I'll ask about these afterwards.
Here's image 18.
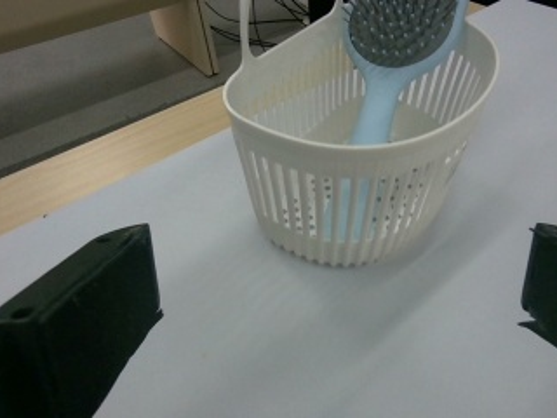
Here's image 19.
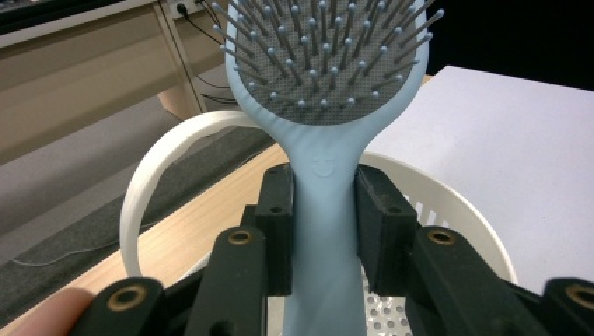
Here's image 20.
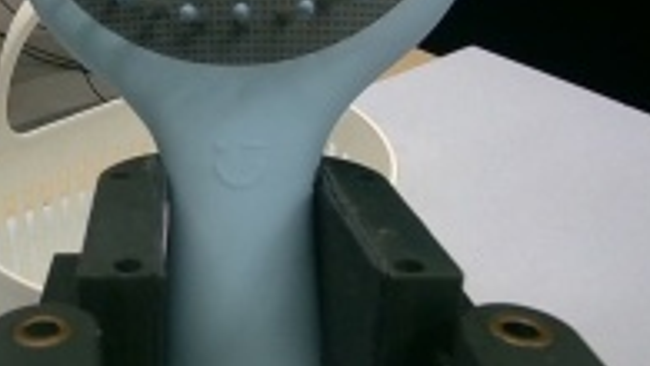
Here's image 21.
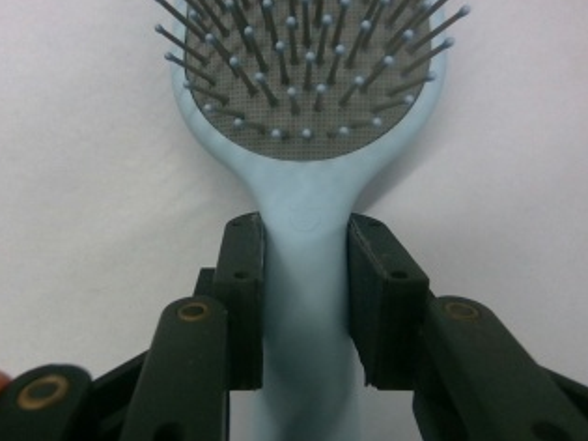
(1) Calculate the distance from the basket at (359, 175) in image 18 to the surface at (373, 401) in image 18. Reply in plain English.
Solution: About 11 cm.
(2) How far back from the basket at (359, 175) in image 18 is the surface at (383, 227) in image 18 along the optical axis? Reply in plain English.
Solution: I'd say 3 cm.
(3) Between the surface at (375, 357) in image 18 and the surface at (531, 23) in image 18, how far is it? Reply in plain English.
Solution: Somewhere around 46 cm.
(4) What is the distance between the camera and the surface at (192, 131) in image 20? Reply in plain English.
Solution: Approximately 9 cm.
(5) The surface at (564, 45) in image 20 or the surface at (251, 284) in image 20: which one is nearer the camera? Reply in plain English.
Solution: The surface at (251, 284) in image 20 is closer.
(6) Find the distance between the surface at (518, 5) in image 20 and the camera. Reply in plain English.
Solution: About 103 cm from the camera.
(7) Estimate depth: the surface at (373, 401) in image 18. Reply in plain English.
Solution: Depth: 18 cm.
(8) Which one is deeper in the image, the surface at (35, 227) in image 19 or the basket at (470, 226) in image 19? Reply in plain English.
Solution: The surface at (35, 227) in image 19 is farther.
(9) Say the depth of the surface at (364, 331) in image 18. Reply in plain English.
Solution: 21 cm from the camera.
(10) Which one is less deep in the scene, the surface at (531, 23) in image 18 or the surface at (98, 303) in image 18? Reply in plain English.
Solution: Looks like the surface at (98, 303) in image 18.
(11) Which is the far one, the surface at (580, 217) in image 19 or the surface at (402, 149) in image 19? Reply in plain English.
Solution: The surface at (402, 149) in image 19, by depth.
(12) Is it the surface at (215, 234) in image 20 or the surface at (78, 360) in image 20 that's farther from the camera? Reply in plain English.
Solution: Farther: the surface at (215, 234) in image 20
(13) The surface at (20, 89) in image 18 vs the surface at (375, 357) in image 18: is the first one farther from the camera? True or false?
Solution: True
